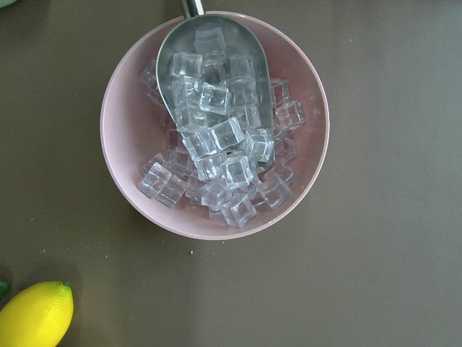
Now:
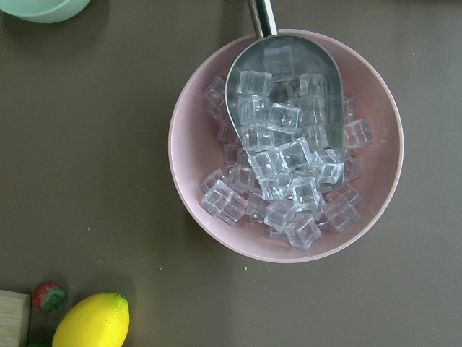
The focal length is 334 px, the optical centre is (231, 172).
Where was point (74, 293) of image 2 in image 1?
[18, 284]
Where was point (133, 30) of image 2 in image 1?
[74, 16]
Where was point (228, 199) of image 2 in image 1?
[165, 181]
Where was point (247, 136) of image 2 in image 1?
[180, 117]
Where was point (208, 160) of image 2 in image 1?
[150, 145]
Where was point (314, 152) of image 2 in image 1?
[245, 131]
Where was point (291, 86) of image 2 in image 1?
[223, 68]
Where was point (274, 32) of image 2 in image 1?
[201, 13]
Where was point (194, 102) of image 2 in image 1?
[129, 84]
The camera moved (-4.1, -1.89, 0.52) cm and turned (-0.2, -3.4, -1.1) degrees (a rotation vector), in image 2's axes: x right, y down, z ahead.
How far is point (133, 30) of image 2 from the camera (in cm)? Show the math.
Match in image 1: (74, 16)
Lens distortion: small
Without the rotation = (74, 16) rotated by (0.2, 3.4, 1.1) degrees = (100, 16)
Parallax in x = 100 − 133 = -33 px
Pixels from centre = 100 − 231 = -131 px
Depth = (focal length × move right − pixels from centre × move ahead) / parallax = (334 × (-4.1) − (-131) × 0.52) / (-33) = (-1369.4 − (-68.12)) / (-33) = -1301.28 / (-33) = 39.4 cm
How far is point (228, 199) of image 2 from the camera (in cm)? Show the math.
Match in image 1: (165, 181)
Lens distortion: small
Without the rotation = (165, 181) rotated by (0.2, 3.4, 1.1) degrees = (185, 179)
Parallax in x = 185 − 228 = -43 px
Pixels from centre = 185 − 231 = -46 px
Depth = (focal length × move right − pixels from centre × move ahead) / parallax = (334 × (-4.1) − (-46) × 0.52) / (-43) = (-1369.4 − (-23.92)) / (-43) = -1345.48 / (-43) = 31.3 cm
